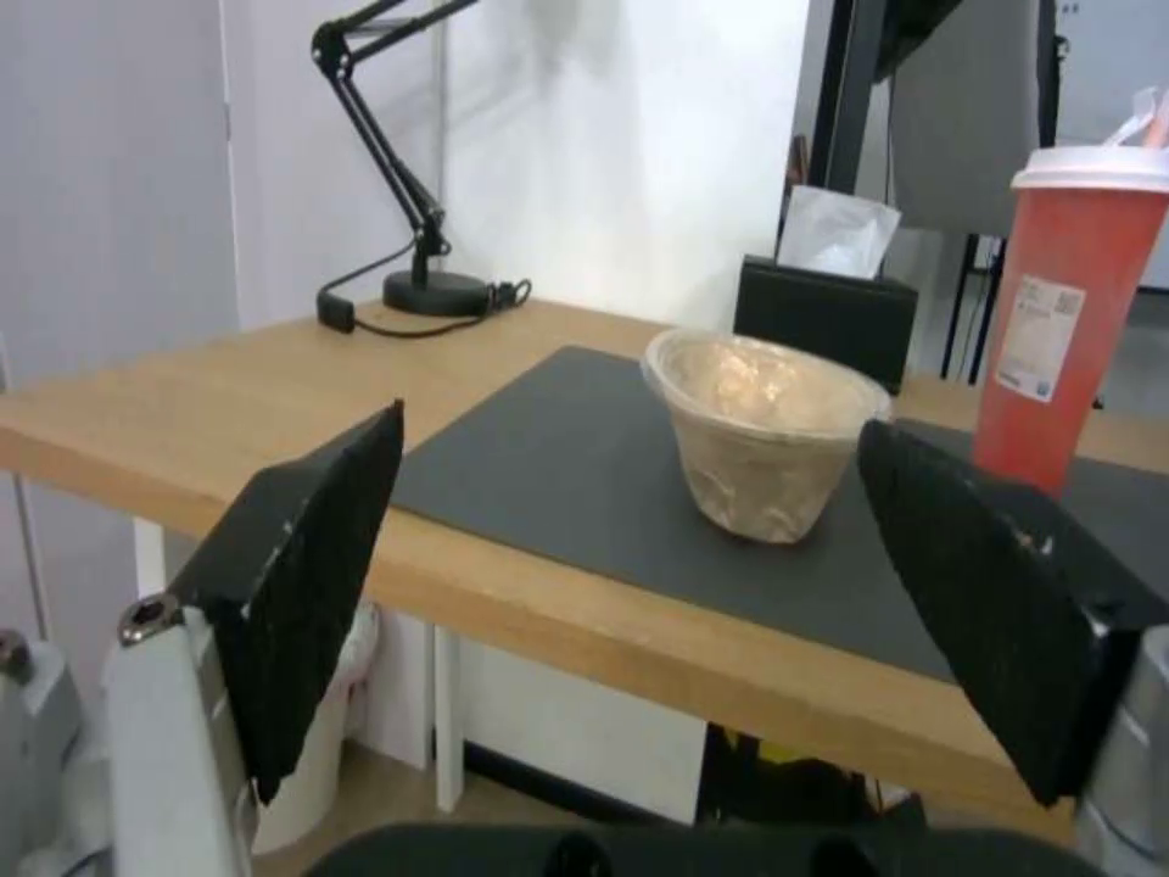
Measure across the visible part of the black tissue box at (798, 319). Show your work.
True span ≈ 19.6 cm
Edge pixels: (735, 308), (909, 340)
Span in the image = √((909 − 735)² + (340 − 308)²) = 177 px
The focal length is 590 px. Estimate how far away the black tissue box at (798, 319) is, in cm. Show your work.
Depth = focal length × true span ÷ span in the image = 590 × 19.6 ÷ 177 = 65.3 cm
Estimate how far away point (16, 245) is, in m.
0.712
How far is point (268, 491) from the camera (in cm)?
9.6
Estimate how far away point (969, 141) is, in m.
1.666
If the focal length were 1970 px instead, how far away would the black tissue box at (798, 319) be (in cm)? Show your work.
Depth = focal length × true span ÷ span in the image = 1970 × 19.6 ÷ 177 = 218.1 cm
